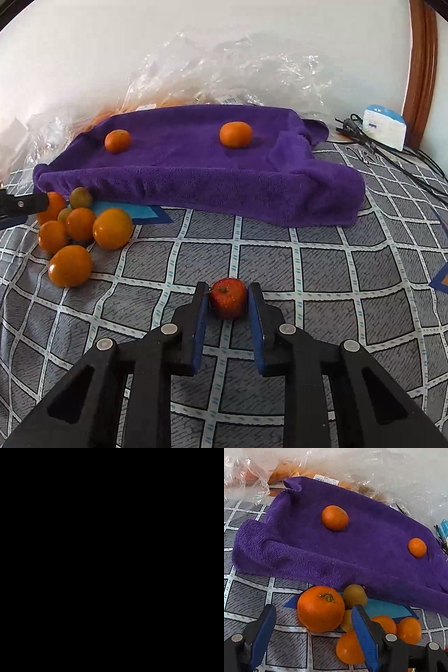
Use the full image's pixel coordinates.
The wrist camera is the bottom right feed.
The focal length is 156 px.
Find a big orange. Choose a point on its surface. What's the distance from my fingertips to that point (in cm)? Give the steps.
Where the fingertips would meet: at (313, 608), depth ≈ 13.1 cm
Big orange: at (321, 609), depth ≈ 12.0 cm
Ahead = object depth - fingertip depth = 12.0 - 13.1 = -1.1 cm
Right of the fingertips ≈ 0.6 cm
Down from the fingertips ≈ -0.2 cm
Total distance = √(ahead² + right² + down²) = √((-1.1)² + 0.6² + (-0.2)²) = 1.3 cm
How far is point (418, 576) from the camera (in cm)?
21.9
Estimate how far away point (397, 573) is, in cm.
20.9
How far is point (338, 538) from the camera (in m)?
0.221
